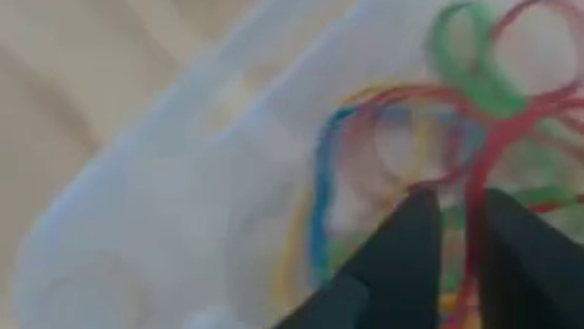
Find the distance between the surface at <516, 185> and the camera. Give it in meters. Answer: I'd say 0.177 meters.
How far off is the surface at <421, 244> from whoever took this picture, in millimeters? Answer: About 82 millimeters from the camera.
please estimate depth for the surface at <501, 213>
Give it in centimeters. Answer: Depth: 9.2 centimeters.
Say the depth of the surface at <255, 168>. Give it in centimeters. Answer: The depth is 18.7 centimeters.
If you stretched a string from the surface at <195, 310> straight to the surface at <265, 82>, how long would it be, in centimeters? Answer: It comes to 6.7 centimeters.
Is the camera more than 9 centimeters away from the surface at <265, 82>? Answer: yes
